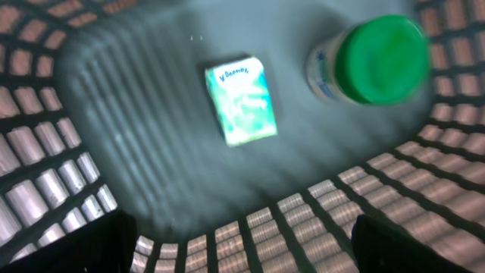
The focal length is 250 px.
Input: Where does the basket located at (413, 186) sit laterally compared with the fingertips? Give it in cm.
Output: 14.9 cm right
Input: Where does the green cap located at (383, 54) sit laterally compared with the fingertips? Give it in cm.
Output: 10.4 cm right
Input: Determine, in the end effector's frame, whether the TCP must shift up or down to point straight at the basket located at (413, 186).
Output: Down
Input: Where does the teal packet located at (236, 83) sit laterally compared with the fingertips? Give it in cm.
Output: 0.6 cm left
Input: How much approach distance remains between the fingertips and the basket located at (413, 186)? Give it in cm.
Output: 10.3 cm
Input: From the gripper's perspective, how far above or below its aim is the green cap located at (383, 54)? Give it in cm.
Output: 4.8 cm up
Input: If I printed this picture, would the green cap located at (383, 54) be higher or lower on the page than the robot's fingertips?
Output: Higher
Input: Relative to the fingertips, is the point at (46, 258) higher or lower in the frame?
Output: Lower
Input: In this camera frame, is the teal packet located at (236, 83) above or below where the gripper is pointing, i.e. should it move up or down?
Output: Up
